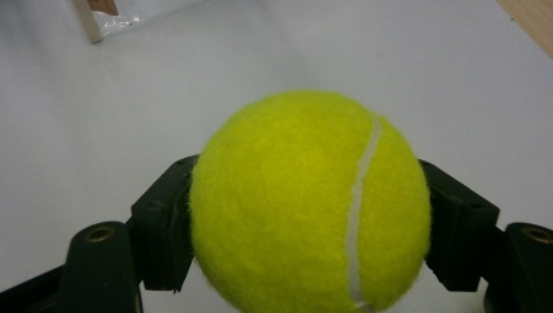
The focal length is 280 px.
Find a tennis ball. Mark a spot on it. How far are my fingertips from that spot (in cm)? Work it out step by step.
Where the fingertips would meet: pixel (298, 172), depth ≈ 11.2 cm
Tennis ball: pixel (309, 204), depth ≈ 5.5 cm
Ahead = object depth - fingertip depth = 5.5 - 11.2 = -5.7 cm
Right of the fingertips ≈ -0.2 cm
Down from the fingertips ≈ 0.3 cm
Straight-line distance = √(ahead² + right² + down²) = √((-5.7)² + (-0.2)² + 0.3²) = 5.7 cm
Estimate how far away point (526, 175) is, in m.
0.22
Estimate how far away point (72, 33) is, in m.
0.23
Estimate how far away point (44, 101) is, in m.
0.21
